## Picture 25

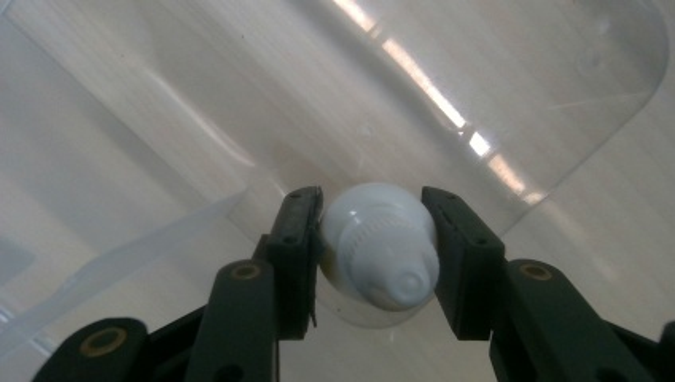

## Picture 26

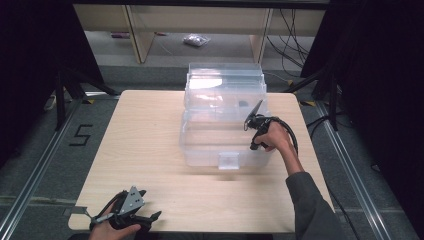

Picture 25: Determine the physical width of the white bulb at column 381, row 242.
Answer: 2.6 centimeters.
